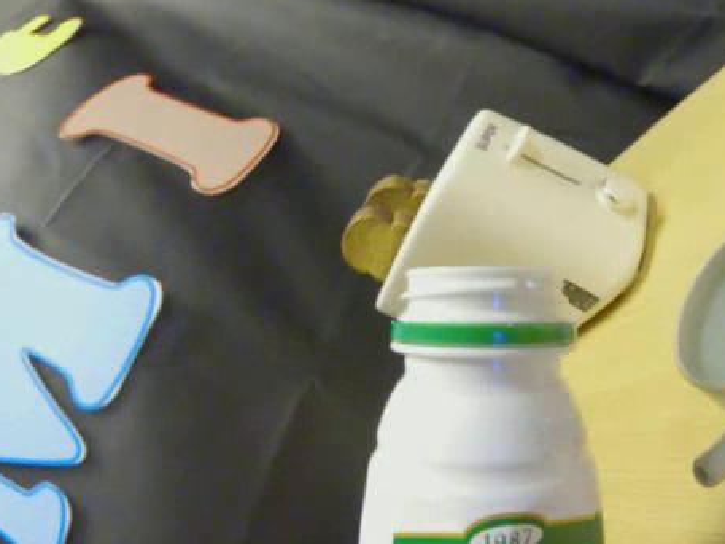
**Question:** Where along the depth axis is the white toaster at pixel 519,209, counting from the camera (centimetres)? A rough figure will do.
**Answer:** 32

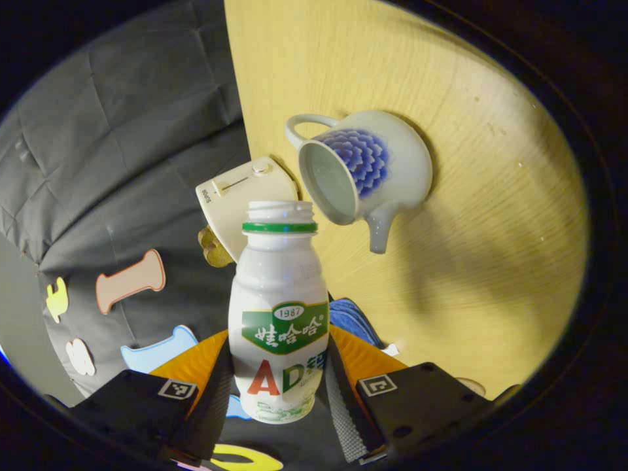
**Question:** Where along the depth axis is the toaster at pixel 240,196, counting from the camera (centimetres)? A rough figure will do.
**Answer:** 32

